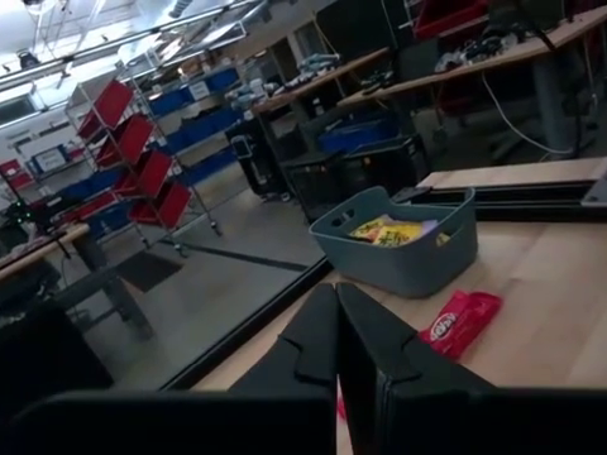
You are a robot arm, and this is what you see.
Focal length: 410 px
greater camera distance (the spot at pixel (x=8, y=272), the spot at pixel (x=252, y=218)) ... The spot at pixel (x=252, y=218).
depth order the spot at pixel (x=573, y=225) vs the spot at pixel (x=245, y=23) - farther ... The spot at pixel (x=245, y=23).
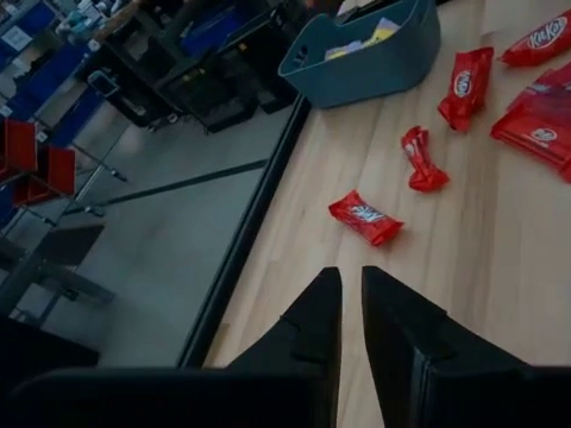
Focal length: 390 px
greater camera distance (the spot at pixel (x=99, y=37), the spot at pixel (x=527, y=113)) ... The spot at pixel (x=99, y=37).
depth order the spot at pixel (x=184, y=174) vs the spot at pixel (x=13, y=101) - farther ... The spot at pixel (x=13, y=101).
